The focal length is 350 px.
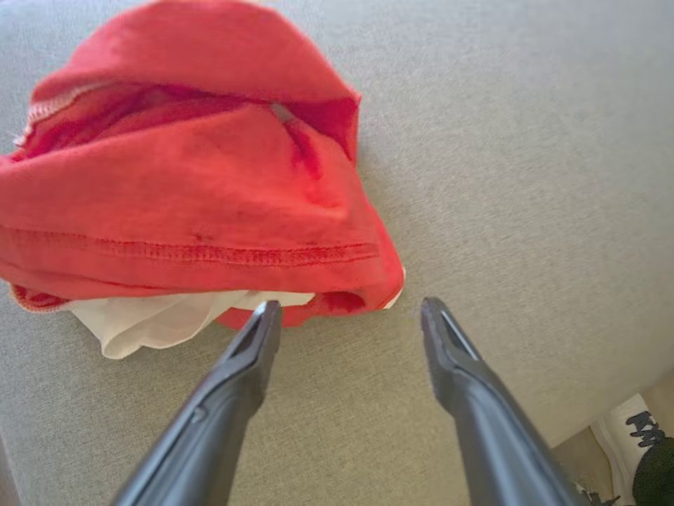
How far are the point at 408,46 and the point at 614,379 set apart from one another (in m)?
0.320

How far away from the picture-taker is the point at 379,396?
0.231 metres

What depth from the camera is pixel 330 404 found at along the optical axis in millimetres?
225

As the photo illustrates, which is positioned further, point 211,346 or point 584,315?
point 584,315

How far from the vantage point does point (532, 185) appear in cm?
28.8

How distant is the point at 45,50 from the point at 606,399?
0.537 metres

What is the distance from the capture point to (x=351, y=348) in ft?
0.779

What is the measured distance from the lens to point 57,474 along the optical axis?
0.672 ft

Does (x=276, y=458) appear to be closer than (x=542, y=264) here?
Yes

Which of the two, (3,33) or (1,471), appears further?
(3,33)

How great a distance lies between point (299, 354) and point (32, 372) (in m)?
0.168

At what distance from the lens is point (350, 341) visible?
23.9cm

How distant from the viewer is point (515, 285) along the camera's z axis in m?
0.275

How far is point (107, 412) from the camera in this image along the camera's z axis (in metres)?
0.211

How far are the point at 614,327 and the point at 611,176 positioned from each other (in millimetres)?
127

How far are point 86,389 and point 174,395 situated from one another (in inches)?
2.14

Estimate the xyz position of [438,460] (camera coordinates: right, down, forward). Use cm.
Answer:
(6.7, 13.8, 22.9)

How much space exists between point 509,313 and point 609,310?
89 millimetres

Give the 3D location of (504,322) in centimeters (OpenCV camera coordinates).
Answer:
(12.9, 5.4, 26.3)

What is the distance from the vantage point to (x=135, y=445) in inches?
8.17

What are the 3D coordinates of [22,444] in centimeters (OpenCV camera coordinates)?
(-19.4, 11.8, 21.1)
